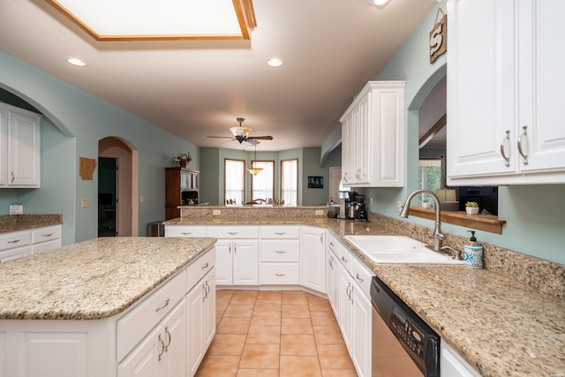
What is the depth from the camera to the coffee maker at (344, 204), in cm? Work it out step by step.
Edges: (344, 190), (343, 218)
Actual size across the line of sight ~ 37.3 cm
Size in pixels = sqrt((344 - 343)**2 + (218 - 190)**2) = 28 px
Focal length ~ 280 px
Distance from the camera = focal length * actual size / size in pixels = 280 * 37.3 / 28 = 373.0 cm
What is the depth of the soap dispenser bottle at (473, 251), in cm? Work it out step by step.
Edges: (473, 230), (473, 268)
Actual size across the line of sight ~ 18.8 cm
Size in pixels = 268 - 230 = 38 px
Distance from the camera = focal length * actual size / size in pixels = 280 * 18.8 / 38 = 138.5 cm
